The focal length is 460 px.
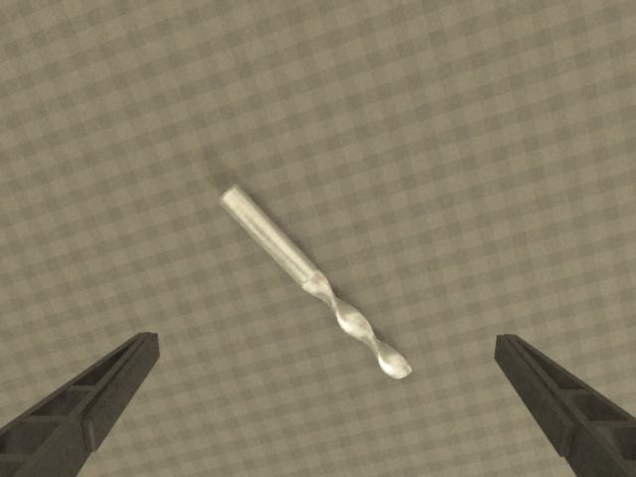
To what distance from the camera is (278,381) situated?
0.663ft

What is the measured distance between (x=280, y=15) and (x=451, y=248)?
0.109 meters

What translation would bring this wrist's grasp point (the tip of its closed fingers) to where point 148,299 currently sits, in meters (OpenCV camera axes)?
(-0.075, -0.004, 0.069)

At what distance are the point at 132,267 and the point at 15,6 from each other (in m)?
0.106

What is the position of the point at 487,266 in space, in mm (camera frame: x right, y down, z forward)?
(68, 11, 184)

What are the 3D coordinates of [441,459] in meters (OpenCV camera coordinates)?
(0.056, 0.100, 0.207)

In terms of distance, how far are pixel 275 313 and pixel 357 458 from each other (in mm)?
79

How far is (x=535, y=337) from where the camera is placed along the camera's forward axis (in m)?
0.190

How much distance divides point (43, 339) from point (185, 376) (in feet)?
0.213

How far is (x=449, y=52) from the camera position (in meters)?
0.165

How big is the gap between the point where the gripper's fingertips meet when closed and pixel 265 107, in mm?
94

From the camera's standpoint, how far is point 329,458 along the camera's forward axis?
0.691 feet

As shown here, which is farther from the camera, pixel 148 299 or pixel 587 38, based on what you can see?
pixel 148 299

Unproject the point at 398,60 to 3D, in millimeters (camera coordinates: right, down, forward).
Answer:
(29, -65, 167)

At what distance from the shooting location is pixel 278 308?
194 mm

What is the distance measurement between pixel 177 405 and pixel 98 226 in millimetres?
87

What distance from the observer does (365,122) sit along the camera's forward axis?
0.567 feet

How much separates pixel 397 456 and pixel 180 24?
0.201m

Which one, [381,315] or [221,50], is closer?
[221,50]

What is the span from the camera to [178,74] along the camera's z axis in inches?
6.78

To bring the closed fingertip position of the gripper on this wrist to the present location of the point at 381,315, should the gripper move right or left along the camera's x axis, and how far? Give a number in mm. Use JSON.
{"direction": "right", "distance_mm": 24}

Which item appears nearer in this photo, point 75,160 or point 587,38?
point 587,38

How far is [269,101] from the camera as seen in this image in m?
0.173

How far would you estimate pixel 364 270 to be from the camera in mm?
187
